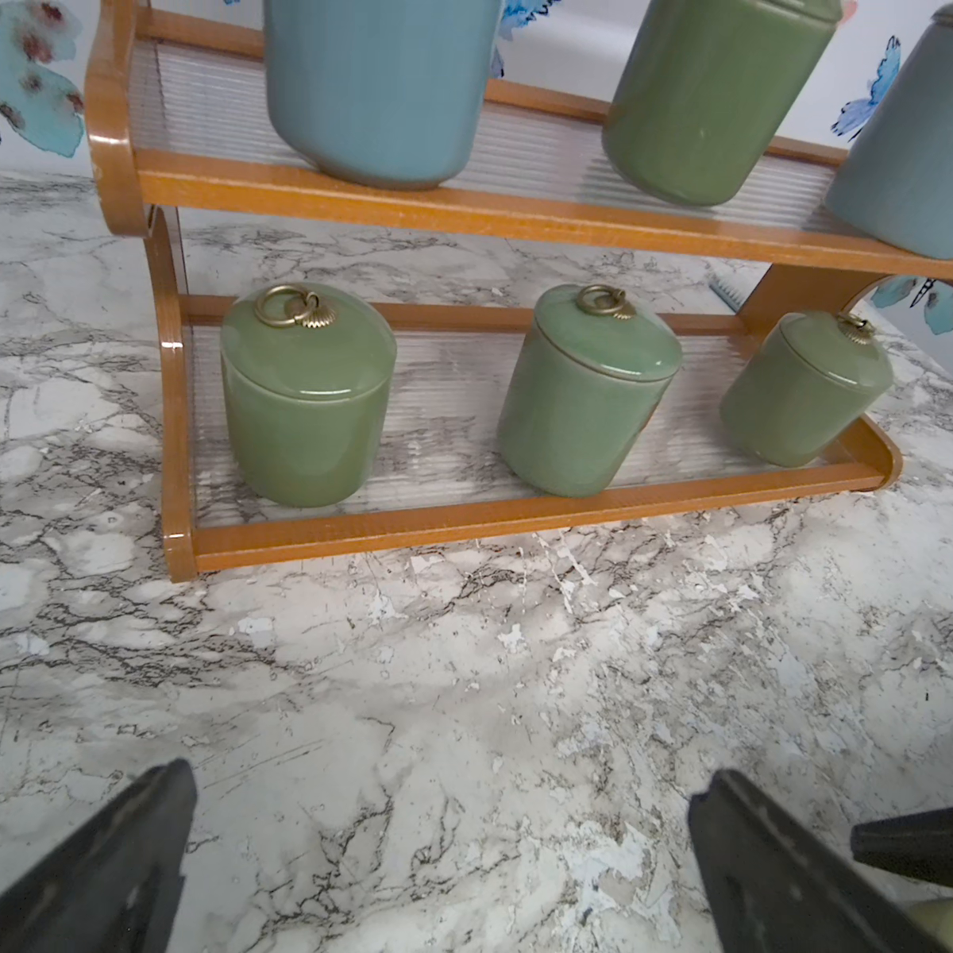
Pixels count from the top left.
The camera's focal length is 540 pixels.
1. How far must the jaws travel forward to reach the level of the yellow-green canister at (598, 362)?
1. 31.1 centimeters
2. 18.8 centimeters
2
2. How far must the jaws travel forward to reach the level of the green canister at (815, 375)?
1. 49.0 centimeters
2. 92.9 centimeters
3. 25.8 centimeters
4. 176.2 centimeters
3
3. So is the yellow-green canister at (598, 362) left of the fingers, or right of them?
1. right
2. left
1
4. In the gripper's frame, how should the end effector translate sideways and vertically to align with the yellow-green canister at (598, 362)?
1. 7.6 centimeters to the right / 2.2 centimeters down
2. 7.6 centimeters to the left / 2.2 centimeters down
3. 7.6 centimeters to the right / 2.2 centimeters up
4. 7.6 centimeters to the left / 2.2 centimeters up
3
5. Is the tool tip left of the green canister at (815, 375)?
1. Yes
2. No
1
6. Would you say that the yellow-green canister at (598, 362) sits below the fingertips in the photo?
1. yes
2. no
2
